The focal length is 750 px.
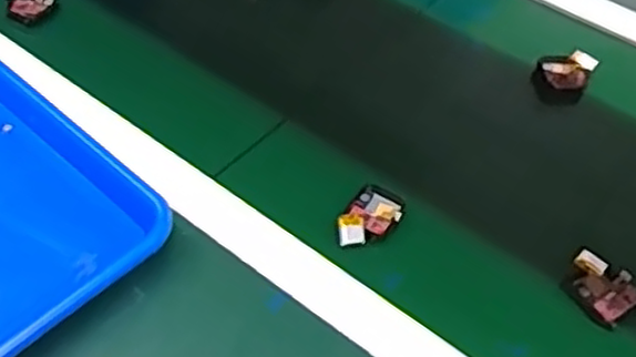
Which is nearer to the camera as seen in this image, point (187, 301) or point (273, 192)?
point (187, 301)

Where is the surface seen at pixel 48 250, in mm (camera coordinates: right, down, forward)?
(-192, 51, 516)

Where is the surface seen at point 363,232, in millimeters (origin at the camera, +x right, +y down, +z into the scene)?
(33, 40, 557)

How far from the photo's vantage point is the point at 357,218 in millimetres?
560

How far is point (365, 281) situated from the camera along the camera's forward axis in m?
0.563

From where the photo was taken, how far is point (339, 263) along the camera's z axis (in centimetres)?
55.6

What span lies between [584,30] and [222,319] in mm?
536

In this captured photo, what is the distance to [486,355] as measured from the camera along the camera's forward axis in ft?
1.947

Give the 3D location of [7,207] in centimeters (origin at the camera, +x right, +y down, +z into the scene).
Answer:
(-23.2, 2.2, 53.9)

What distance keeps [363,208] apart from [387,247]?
0.035 meters

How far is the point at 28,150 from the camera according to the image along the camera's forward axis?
57.7cm

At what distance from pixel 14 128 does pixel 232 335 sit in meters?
0.251

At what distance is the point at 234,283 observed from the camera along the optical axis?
20.62 inches

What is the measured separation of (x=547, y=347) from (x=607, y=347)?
0.134 ft

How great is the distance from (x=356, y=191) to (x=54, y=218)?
0.228 metres

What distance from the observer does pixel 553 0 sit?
0.825m

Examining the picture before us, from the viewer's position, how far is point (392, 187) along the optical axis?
585 millimetres

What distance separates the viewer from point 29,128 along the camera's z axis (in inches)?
23.27

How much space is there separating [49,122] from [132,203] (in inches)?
5.02
